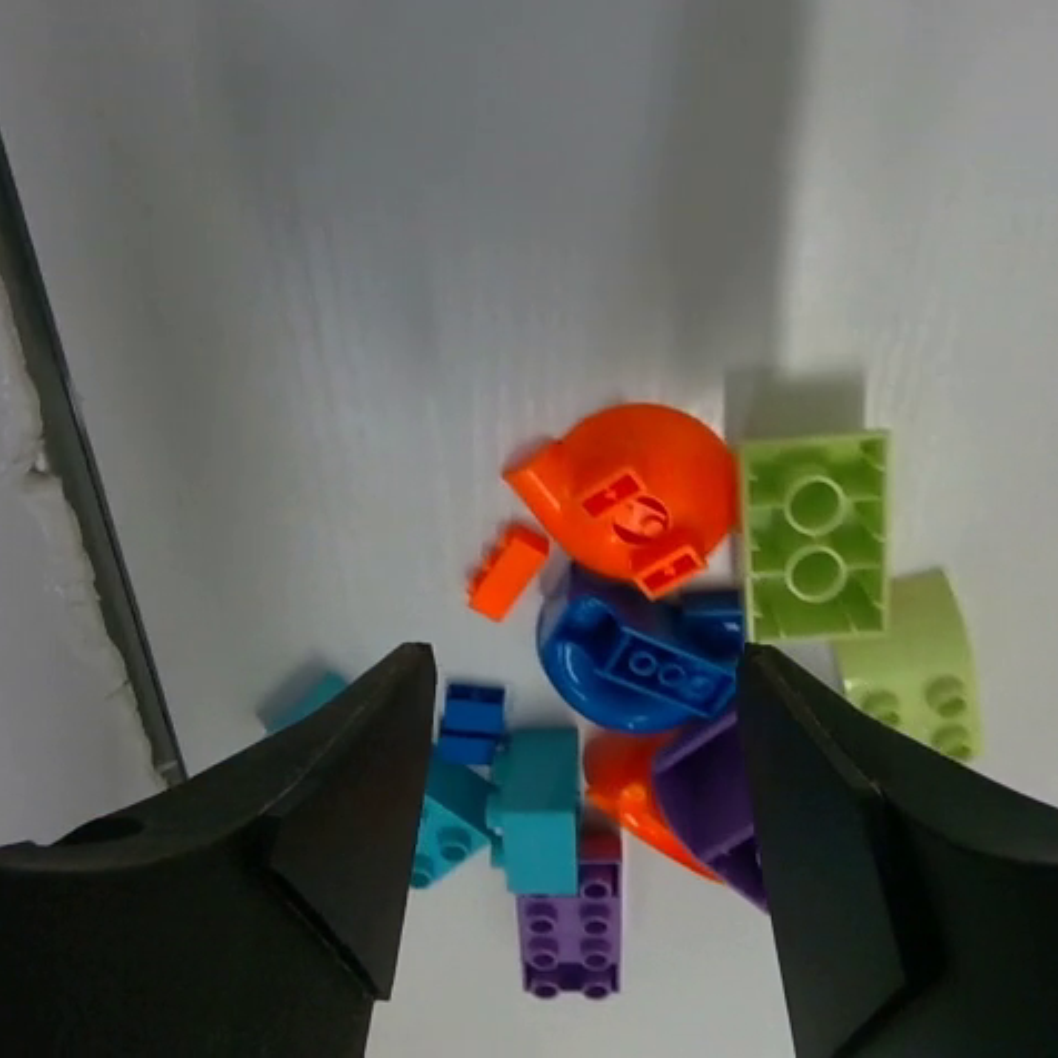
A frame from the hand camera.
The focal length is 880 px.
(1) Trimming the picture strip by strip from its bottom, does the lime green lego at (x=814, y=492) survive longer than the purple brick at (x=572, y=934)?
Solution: yes
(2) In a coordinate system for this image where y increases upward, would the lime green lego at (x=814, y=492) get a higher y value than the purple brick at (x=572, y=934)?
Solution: yes
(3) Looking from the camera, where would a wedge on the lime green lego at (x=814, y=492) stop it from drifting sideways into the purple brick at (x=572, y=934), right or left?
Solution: left
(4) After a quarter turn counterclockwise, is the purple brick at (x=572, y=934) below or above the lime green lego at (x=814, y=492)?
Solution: below
